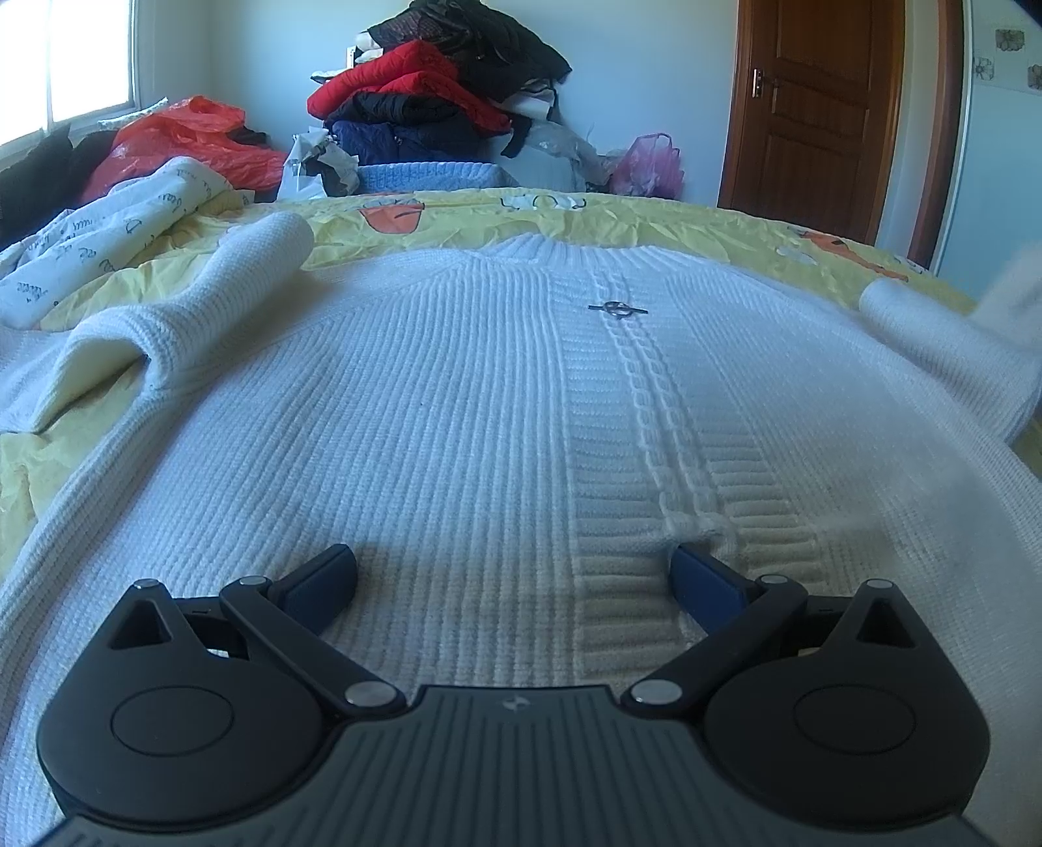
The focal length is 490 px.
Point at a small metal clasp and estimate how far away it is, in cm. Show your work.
Pixel: (618, 309)
Edge pixels: (590, 304), (639, 314)
Apparent size = √((639 − 590)² + (314 − 304)²) = 50 px
Actual size ≈ 3.1 cm
Depth = focal length × actual size / apparent size = 490 × 3.1 / 50 = 30.4 cm
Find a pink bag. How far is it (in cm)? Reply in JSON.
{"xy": [648, 163], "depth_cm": 168.3}
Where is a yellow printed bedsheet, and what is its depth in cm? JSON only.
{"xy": [456, 215], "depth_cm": 44.7}
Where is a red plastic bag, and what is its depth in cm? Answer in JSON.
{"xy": [187, 138], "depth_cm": 61.7}
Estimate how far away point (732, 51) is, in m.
1.517
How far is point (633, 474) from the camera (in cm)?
17.9
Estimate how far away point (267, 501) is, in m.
0.160
